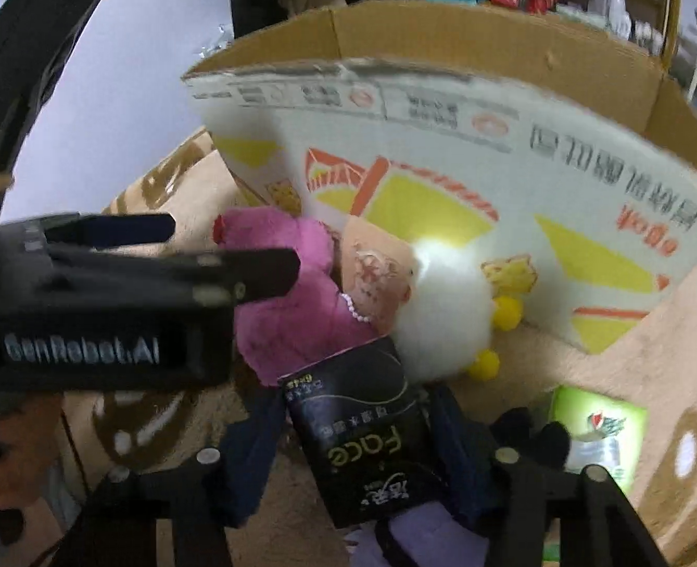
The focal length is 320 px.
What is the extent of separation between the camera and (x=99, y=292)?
5.0 centimetres

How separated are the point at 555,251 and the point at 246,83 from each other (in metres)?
0.139

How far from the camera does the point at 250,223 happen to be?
15.8cm

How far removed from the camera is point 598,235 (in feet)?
0.261

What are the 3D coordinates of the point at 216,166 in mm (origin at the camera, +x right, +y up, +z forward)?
(-128, 116, 281)

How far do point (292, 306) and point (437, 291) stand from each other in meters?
0.062

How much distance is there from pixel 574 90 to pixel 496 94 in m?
0.150

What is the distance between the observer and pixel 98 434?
0.167 m

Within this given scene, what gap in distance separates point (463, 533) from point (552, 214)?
108 mm

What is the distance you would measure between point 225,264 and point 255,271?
0.015 m

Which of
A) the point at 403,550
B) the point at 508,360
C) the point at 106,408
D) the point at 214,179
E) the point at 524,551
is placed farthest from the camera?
the point at 214,179

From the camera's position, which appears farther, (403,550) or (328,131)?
(328,131)

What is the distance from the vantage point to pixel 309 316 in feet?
0.451

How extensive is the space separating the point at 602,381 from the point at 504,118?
138 mm

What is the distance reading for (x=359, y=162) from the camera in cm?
12.4

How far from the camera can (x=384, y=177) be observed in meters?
0.123

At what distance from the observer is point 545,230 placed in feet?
0.310

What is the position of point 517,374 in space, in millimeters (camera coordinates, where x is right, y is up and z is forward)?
(82, -42, 135)

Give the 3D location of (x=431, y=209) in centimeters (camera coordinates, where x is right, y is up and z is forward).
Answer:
(3.3, 3.0, 12.3)

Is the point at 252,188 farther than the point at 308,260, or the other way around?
the point at 252,188

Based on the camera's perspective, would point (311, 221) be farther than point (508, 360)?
Yes

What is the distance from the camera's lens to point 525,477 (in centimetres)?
6.1

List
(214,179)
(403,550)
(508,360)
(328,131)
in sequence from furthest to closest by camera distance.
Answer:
1. (214,179)
2. (508,360)
3. (328,131)
4. (403,550)
